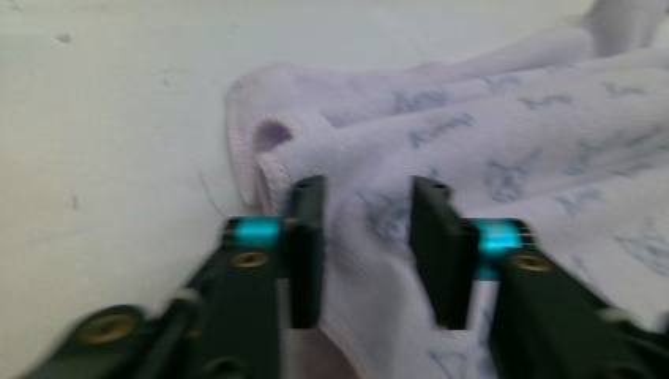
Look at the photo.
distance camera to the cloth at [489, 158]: 5.6 inches
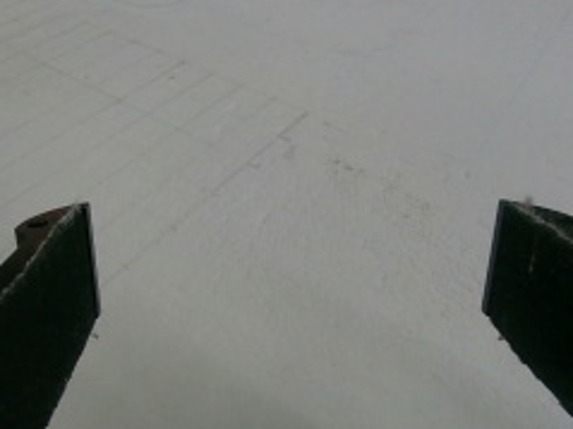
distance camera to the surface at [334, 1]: 13.6 inches
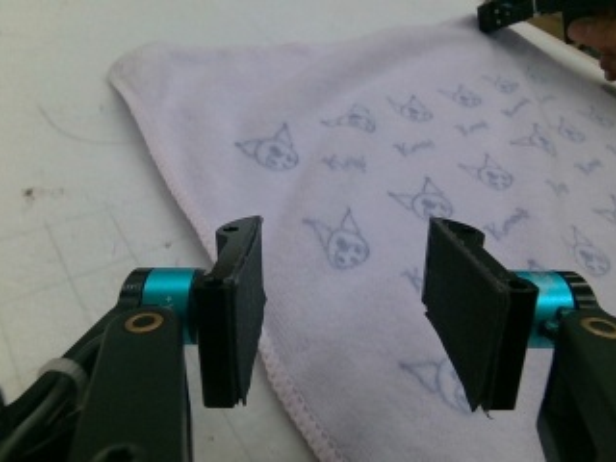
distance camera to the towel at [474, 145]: 9.5 inches
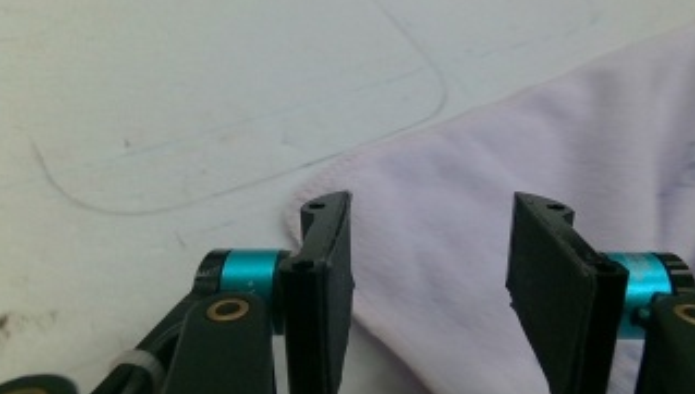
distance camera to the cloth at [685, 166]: 7.0 inches
